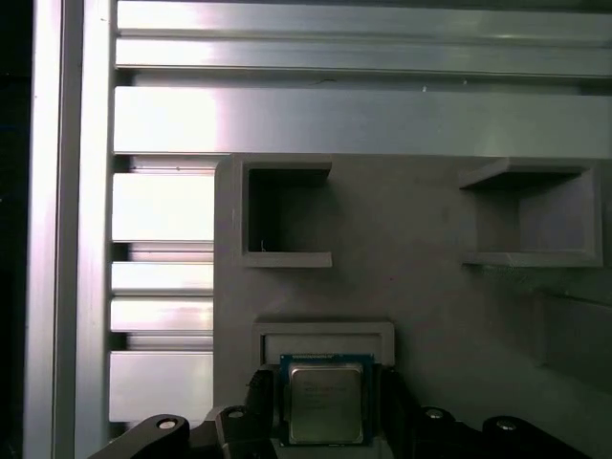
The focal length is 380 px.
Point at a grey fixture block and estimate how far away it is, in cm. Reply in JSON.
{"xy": [538, 206], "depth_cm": 15.3}
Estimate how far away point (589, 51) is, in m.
0.18
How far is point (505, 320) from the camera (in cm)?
16.6
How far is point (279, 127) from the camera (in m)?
0.17
